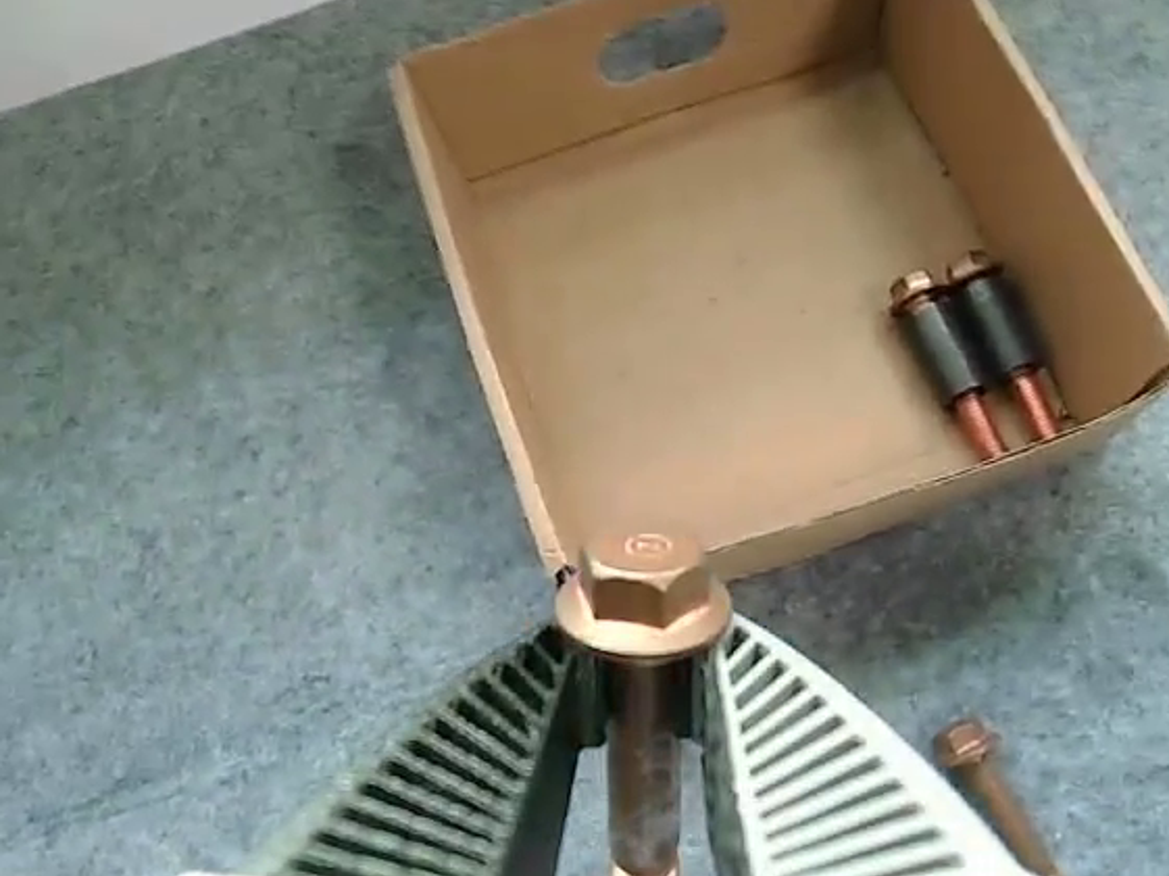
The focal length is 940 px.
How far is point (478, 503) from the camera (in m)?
0.319
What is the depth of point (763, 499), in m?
0.308
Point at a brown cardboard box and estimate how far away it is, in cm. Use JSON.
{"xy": [674, 245], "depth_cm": 33.2}
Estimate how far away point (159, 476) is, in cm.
33.2
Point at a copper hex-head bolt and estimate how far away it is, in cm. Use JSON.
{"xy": [965, 745], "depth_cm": 26.8}
